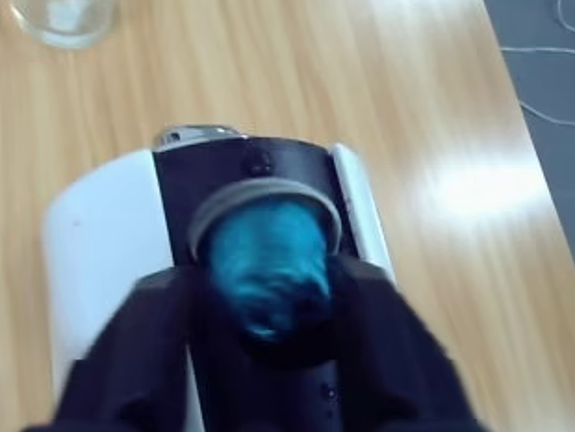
Query: From where the camera is, is the spot at (481, 76) the more distant one compared to the spot at (132, 4)? Return a boolean.
Result: true
Query: I'm trying to figure out if the spot at (561, 114) or the spot at (383, 117) is closer to the camera. Which?
Result: the spot at (383, 117)
Query: What's the distance between the spot at (481, 76) and the spot at (132, 4) in cm?
Result: about 30.6 centimeters
Query: If I drew a straight line from the spot at (293, 219) to the spot at (438, 304), how long would it be in cm?
Result: about 31.3 centimeters
Query: Measure the straight-line distance from the spot at (383, 117) to the spot at (561, 114). (Unit: cm)
Result: about 155.2 centimeters
Query: Find which of the spot at (407, 216) and the spot at (293, 219) lies farther from the camera.
Result: the spot at (407, 216)
